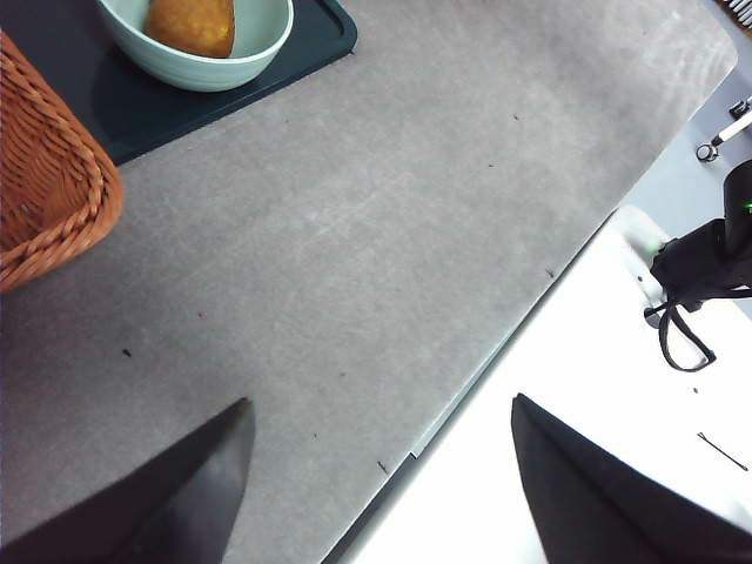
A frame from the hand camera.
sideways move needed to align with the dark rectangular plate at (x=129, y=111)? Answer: left: 16.2 cm
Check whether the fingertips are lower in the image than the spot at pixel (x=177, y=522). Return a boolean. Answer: false
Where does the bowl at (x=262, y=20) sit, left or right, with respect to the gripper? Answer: left
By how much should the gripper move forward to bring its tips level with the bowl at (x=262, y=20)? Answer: approx. 30.4 cm
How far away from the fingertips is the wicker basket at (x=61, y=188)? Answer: approx. 22.6 cm
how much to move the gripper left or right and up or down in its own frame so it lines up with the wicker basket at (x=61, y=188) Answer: left: 16.0 cm, then up: 2.2 cm
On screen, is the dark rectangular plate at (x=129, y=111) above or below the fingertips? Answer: above
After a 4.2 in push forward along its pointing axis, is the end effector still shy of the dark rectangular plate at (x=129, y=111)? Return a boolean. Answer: true
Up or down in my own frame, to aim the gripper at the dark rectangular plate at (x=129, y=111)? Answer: up
